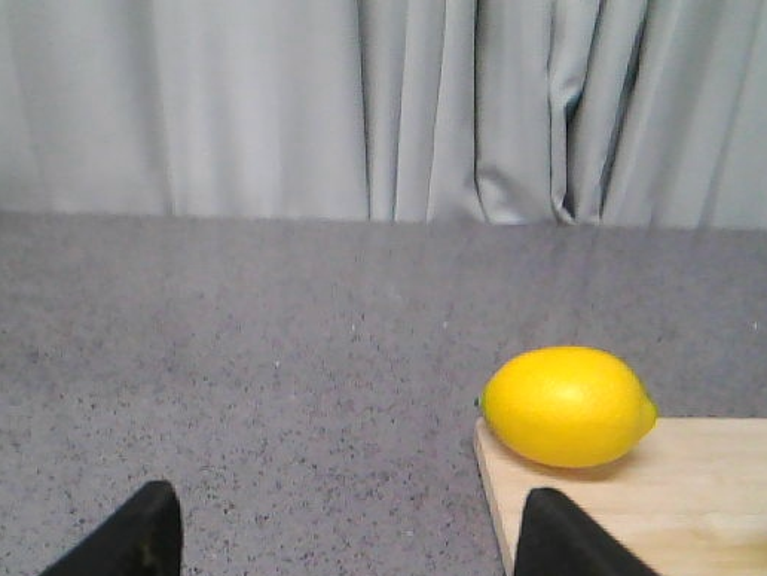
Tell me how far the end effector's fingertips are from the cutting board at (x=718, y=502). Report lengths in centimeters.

About 34.8 cm.

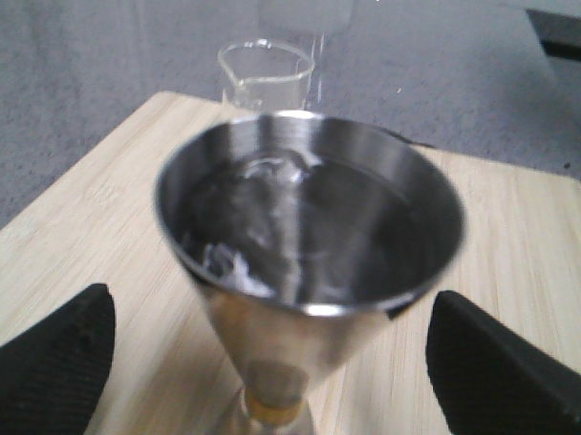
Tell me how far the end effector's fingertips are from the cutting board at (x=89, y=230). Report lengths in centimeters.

About 13.5 cm.

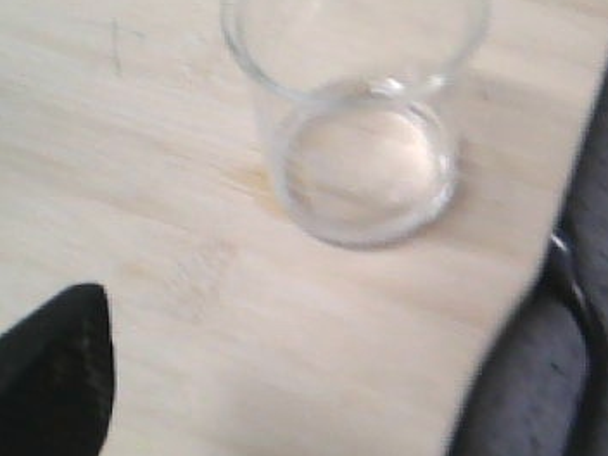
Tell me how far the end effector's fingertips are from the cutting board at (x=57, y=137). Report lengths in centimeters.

About 13.0 cm.

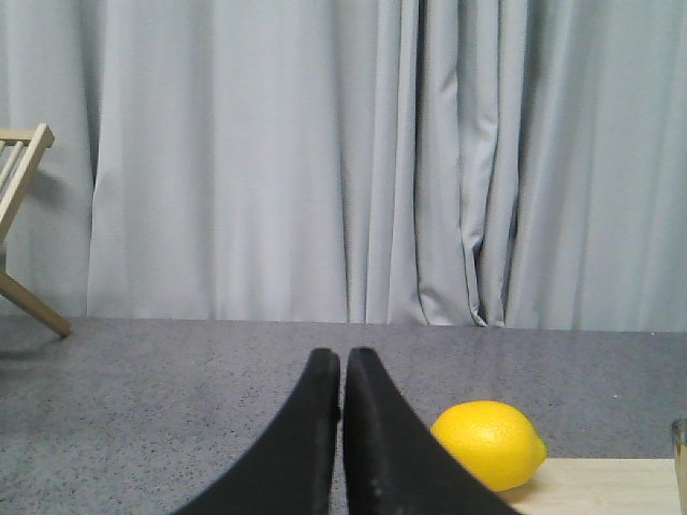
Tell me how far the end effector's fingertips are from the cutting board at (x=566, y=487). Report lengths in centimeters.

About 40.3 cm.

